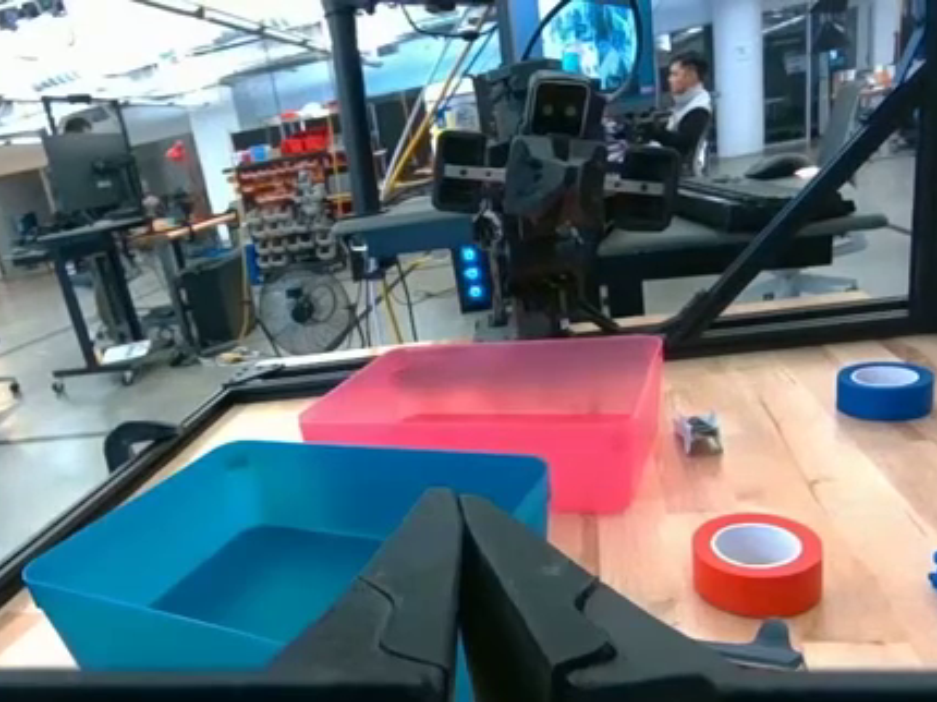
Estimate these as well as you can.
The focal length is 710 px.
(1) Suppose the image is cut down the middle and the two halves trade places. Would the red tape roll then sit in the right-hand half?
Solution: no
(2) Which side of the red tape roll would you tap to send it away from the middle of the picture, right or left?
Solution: left
